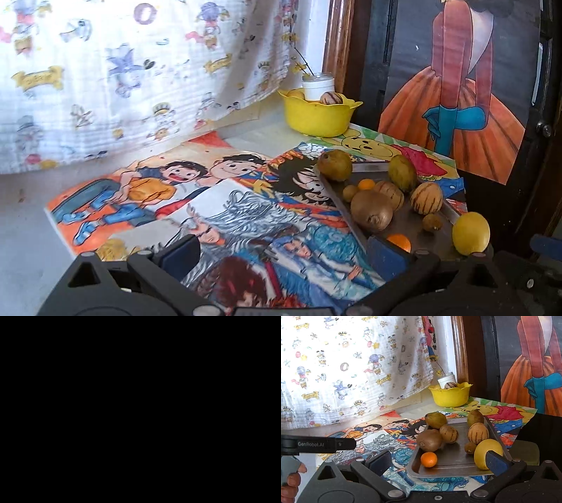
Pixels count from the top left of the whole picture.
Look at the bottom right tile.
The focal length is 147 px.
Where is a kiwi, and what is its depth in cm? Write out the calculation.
Location: (430, 440)
Opposite edges: (419, 446), (441, 435)
Size in the image = √((441 - 419)² + (446 - 435)²) = 25 px
Real size ≈ 5.8 cm
Depth = focal length × real size / size in the image = 147 × 5.8 / 25 = 34.1 cm
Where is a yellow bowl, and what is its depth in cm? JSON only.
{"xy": [449, 396], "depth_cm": 63.3}
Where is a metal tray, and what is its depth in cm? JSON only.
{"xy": [456, 461], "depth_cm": 29.1}
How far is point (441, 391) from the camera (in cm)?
62.9
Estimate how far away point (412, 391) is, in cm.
67.4
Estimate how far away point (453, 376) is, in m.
0.651
